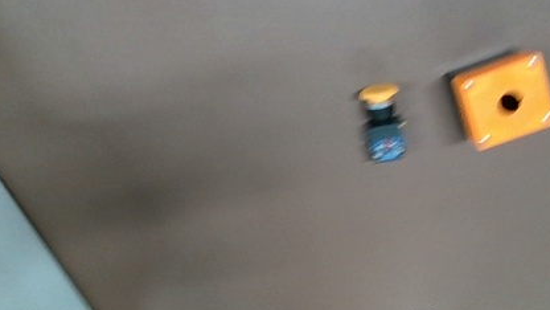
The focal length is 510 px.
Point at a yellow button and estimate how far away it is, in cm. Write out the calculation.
Position in the image: (504, 96)
Endpoints: (493, 61), (518, 137)
Span in the image = sqrt((518 - 493)**2 + (137 - 61)**2) = 80 px
Physical span ~ 7.7 cm
Depth = focal length * physical span / span in the image = 510 * 7.7 / 80 = 49.1 cm
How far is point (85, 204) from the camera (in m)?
0.58
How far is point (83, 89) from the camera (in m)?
0.54
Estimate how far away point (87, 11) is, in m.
0.52
